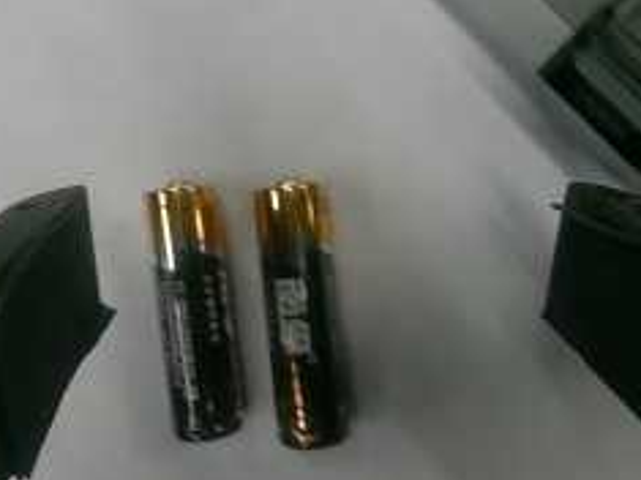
**How long is it, the battery at (195, 304)?
(A) 85 millimetres
(B) 148 millimetres
(C) 28 millimetres
(D) 49 millimetres**
D

**Tell me how wide the battery at (195, 304) is. (in mm) A rough figure will do.**
14 millimetres

